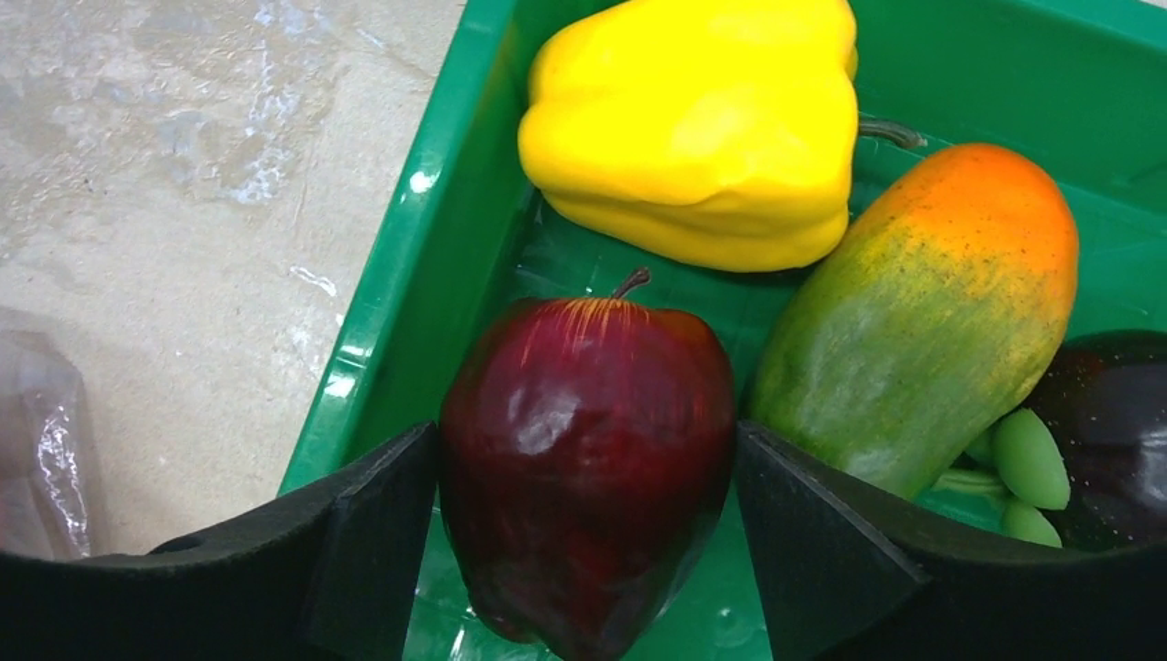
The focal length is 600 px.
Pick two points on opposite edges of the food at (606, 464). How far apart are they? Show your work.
Physical span ~ 6.5 cm
Endpoints: (442, 464), (731, 464)
Span in the image = 731 - 442 = 289 px
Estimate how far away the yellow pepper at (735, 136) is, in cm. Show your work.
Physical span ~ 8.1 cm
Endpoints: (519, 136), (856, 136)
Span in the image = 856 - 519 = 337 px
Depth = focal length * physical span / span in the image = 600 * 8.1 / 337 = 14.4 cm
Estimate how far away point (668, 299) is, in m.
0.195
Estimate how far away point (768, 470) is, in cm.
12.3
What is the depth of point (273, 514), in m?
0.089
